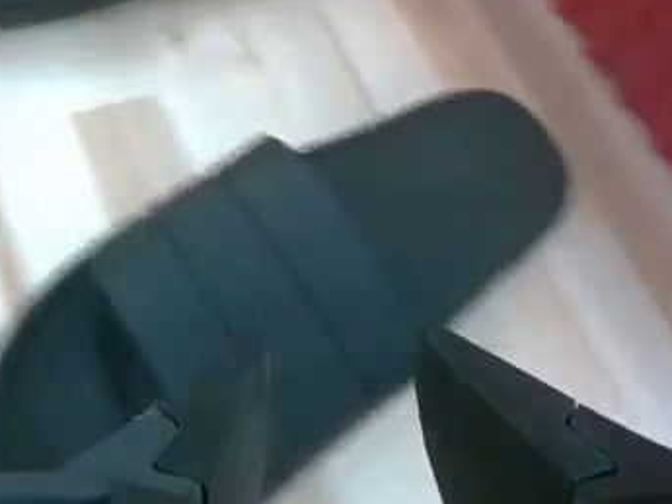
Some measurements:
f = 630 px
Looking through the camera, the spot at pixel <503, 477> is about 3.0 in away.
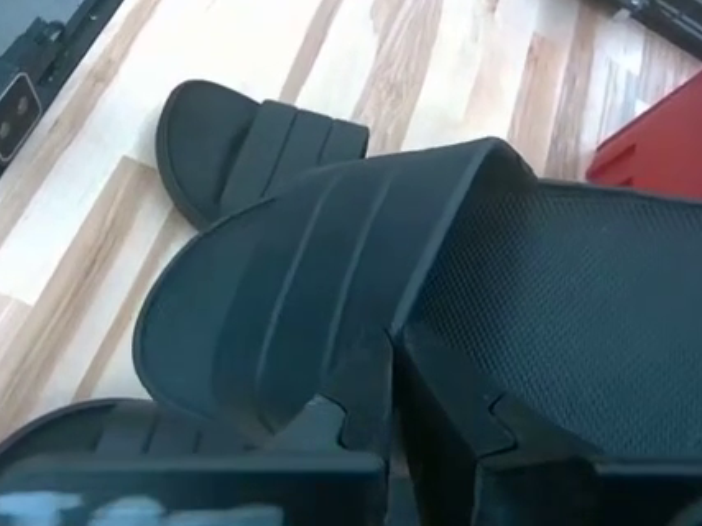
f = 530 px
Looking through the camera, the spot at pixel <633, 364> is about 5.3 in away.
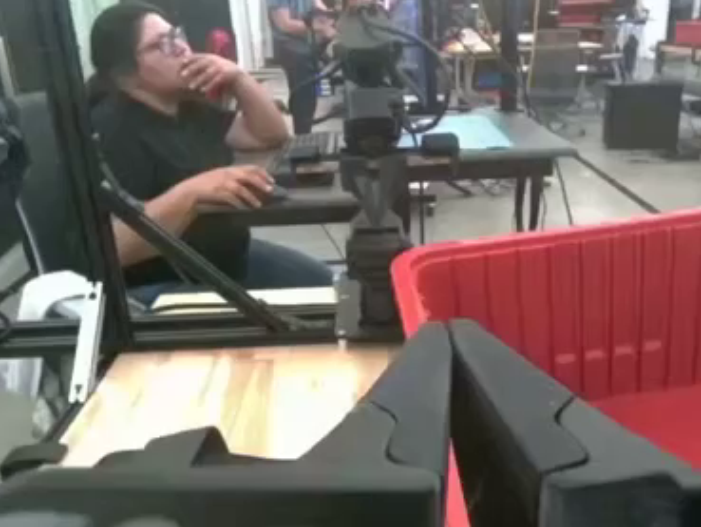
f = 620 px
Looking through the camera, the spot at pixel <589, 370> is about 25.4 in away.
